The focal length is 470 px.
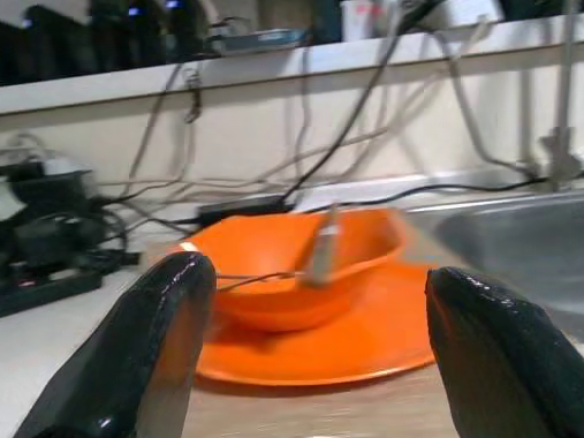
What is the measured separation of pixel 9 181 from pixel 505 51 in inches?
26.70

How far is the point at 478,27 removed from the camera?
0.615 meters

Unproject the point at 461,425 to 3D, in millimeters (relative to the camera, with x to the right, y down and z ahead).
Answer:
(33, 40, 88)

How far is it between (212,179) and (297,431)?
509 millimetres

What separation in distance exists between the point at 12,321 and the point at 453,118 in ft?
2.029

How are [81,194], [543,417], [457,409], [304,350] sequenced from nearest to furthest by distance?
[543,417], [457,409], [304,350], [81,194]

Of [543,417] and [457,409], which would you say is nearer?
[543,417]

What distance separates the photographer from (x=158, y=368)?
2.58 inches

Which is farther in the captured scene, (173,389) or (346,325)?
(346,325)

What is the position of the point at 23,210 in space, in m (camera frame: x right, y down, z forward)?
(-0.340, -0.011, 0.579)

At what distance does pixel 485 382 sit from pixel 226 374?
20.4 centimetres

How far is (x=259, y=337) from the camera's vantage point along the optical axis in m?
0.316

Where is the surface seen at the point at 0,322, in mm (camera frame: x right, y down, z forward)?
(-281, 99, 435)

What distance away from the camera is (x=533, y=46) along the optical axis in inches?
25.46

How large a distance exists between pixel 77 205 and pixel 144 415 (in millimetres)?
605

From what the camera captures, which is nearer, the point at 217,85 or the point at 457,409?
the point at 457,409

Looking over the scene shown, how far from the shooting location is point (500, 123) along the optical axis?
27.43 inches

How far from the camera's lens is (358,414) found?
235 mm

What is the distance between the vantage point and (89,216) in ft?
2.013

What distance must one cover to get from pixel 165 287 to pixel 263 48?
57.9 cm

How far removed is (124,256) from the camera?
547 millimetres

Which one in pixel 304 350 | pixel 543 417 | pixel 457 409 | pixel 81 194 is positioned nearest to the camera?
pixel 543 417

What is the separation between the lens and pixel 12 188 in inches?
22.83
